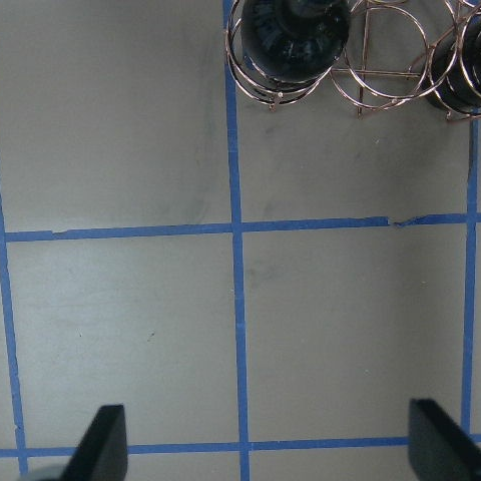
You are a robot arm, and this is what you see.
> Shift needed to aim at the bottle @ (293, 39), excluding any forward motion, in centimetres? A rough figure will do. Leave out the unit. Use signs: + is left and down.
(-3, -17)
> 30 cm forward along the gripper axis — would that still leave it short of the bottle @ (293, 39)? Yes or no?
no
